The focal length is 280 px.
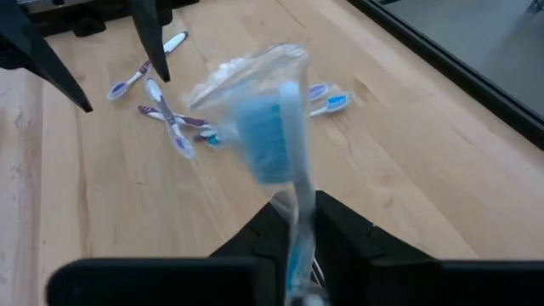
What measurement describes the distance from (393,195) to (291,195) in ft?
0.757

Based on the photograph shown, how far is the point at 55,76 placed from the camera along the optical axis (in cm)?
14.6

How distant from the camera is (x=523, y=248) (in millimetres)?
252

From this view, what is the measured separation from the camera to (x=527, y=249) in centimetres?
25.1

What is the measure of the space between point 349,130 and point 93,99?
0.355 meters

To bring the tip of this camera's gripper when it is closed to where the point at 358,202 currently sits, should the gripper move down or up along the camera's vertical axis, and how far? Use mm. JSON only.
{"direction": "down", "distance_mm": 32}

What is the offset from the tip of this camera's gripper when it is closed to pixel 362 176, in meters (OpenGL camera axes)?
(0.087, -0.006, -0.191)

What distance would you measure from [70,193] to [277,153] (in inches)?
12.57

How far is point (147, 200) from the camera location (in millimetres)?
295

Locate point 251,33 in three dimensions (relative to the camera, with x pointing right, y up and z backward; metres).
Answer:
(-0.038, 0.204, -0.463)

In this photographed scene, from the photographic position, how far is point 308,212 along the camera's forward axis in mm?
93

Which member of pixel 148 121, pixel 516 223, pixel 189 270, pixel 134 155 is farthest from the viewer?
pixel 148 121

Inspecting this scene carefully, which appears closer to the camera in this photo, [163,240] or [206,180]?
[163,240]

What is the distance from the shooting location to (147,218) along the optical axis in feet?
0.927

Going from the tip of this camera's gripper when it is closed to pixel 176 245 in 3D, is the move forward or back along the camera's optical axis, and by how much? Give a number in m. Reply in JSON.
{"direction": "forward", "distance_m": 0.157}

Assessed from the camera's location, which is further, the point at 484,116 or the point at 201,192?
the point at 484,116

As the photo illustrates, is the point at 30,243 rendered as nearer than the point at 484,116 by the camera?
Yes

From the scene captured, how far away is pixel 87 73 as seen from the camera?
42.0cm

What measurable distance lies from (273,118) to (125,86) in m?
0.391

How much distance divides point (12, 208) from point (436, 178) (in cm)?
46.1

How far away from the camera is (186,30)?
0.476 meters

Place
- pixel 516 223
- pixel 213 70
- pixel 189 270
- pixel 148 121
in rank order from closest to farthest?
pixel 189 270, pixel 516 223, pixel 148 121, pixel 213 70

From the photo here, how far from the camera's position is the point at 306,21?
1.566ft

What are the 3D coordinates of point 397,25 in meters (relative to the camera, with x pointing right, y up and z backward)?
(0.202, 0.210, -0.444)

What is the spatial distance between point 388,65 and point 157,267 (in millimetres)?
439

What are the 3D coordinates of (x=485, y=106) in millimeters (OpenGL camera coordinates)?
(275, 61, -351)

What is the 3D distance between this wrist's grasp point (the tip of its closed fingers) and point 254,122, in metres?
0.044
